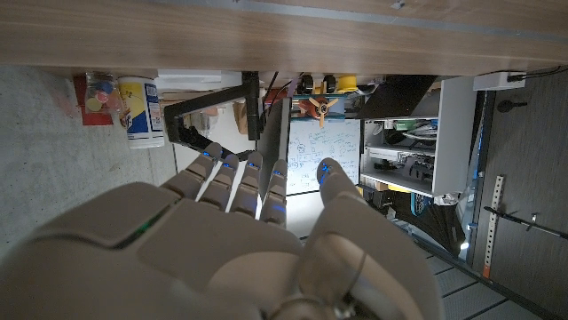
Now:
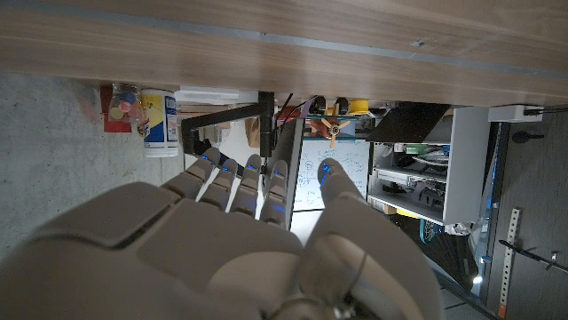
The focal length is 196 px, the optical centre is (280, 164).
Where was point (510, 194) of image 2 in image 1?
[495, 162]
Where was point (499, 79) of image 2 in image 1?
[482, 43]
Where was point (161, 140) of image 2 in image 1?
[146, 130]
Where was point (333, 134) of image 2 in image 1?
[321, 113]
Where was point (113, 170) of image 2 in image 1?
[98, 165]
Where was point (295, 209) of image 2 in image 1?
[289, 193]
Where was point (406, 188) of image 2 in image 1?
[396, 164]
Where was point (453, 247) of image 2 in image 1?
[442, 217]
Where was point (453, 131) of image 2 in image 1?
[441, 104]
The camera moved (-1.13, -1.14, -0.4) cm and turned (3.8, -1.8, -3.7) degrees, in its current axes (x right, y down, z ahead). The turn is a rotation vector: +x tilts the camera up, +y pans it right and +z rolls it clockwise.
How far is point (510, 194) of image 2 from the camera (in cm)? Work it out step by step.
In image 1: (495, 162)
Lens distortion: small
With the camera's turn undone = (495, 162) rotated by (-3.8, 1.8, 3.7) degrees = (509, 190)
Shift in y = 190 - 194 = -4 px, too small to triangulate
Depth ≈ 148.3 cm
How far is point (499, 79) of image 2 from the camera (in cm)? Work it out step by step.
In image 1: (482, 43)
Lens distortion: small, but non-square pixels can throw off triangulation
Depth ≈ 38.4 cm
